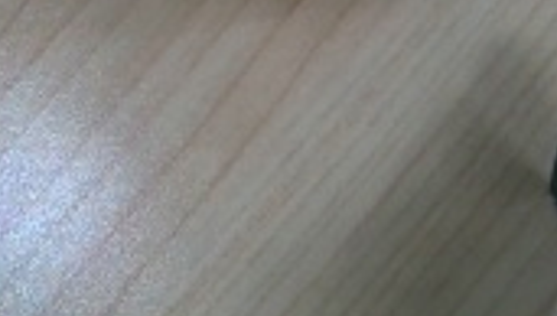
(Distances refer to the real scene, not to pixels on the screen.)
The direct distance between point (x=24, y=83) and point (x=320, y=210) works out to 4.7 centimetres.
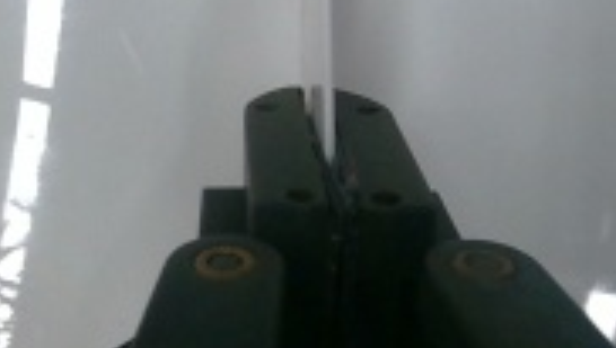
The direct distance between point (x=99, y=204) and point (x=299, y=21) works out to 6.8 centimetres.
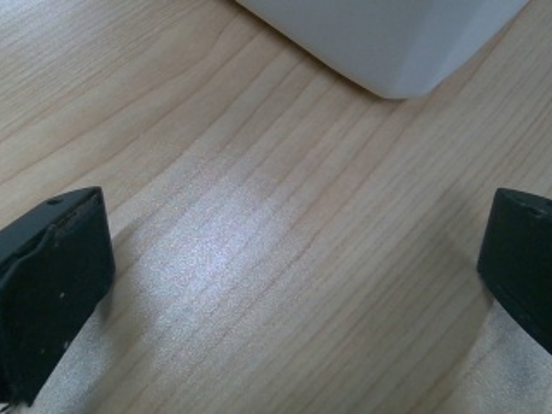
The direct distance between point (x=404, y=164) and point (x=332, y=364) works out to 6.1 centimetres.
